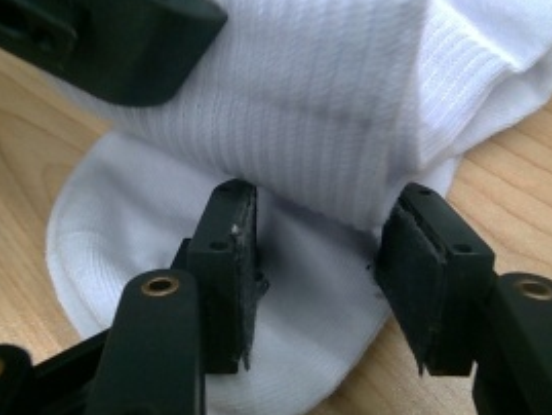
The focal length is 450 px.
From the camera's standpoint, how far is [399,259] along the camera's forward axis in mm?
84

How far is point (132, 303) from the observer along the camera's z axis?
64 mm

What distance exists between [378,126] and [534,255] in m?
0.07

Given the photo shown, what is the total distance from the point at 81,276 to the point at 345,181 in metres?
0.06

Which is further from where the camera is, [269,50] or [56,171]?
[56,171]

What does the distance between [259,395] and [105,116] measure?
0.232 ft

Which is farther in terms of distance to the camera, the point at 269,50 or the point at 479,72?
the point at 479,72

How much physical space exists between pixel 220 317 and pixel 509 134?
107mm

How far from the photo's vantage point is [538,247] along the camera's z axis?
0.11m

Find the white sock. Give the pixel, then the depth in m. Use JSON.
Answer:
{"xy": [312, 87], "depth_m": 0.069}

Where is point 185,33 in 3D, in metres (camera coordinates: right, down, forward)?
(-0.014, -0.026, 0.068)

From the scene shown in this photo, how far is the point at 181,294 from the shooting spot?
0.07 metres

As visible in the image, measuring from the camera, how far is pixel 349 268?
9.4 centimetres

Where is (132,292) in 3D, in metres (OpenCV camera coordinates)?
(-0.021, 0.012, 0.066)

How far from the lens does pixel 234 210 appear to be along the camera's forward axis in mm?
81

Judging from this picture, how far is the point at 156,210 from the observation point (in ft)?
0.34

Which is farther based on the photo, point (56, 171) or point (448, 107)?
point (56, 171)

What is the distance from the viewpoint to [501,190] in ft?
0.40
